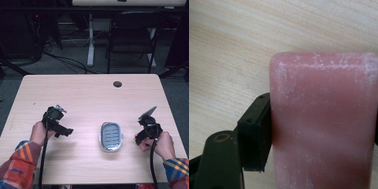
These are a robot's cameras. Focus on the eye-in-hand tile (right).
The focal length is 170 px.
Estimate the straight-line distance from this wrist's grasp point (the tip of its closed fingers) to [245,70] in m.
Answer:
0.053

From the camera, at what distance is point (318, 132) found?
0.232 ft

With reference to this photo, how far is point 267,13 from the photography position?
4.07 inches

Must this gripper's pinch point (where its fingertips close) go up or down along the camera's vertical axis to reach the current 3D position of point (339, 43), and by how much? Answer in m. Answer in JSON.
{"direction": "up", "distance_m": 0.036}

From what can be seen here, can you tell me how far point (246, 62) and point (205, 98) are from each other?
0.131 ft

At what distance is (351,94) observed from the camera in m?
0.064

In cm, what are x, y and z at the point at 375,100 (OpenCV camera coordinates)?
(3.6, 0.2, 6.4)

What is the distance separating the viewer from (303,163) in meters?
0.075

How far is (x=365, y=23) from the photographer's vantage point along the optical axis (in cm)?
9.1

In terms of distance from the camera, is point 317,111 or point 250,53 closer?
point 317,111

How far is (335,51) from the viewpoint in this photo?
0.098m

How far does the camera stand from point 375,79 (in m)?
0.061

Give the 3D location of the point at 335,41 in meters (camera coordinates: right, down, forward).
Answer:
(0.031, -0.031, 0.097)

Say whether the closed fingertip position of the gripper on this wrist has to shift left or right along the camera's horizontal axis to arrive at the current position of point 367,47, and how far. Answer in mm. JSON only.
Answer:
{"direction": "right", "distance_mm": 24}

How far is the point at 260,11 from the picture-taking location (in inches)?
4.09

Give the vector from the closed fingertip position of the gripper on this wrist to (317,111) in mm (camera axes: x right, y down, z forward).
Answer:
(-10, 0, -41)

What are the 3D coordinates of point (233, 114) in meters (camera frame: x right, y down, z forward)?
(-0.033, 0.014, 0.122)

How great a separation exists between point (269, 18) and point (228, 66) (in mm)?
41

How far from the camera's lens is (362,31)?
0.302ft

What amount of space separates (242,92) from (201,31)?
4.6 centimetres

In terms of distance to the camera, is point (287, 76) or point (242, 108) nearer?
point (287, 76)

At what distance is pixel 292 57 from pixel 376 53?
5.6 centimetres

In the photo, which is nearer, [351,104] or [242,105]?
[351,104]

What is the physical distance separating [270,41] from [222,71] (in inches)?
1.49

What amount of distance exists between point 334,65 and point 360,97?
1.6 centimetres
